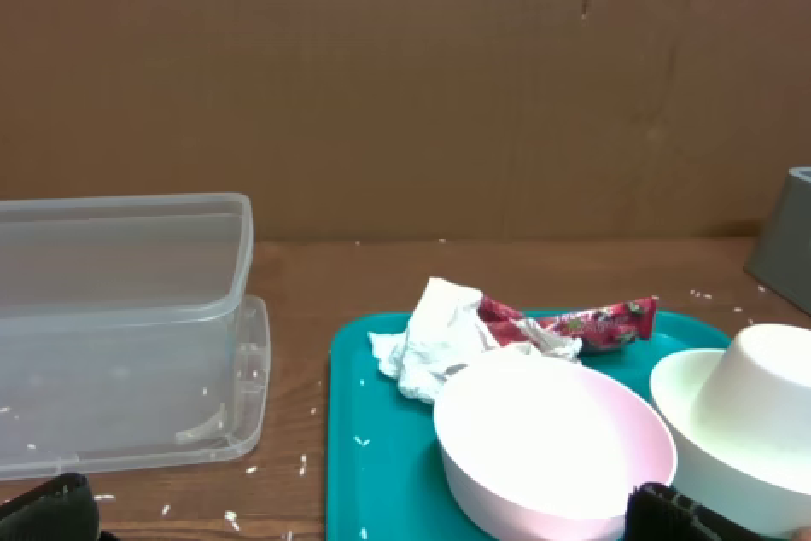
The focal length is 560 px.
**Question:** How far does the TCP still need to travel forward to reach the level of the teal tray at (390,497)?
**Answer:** about 15.8 cm

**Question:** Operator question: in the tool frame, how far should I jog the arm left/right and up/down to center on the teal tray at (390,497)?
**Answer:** right: 1.5 cm; down: 15.5 cm

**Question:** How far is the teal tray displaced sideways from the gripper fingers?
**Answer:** right: 1.5 cm

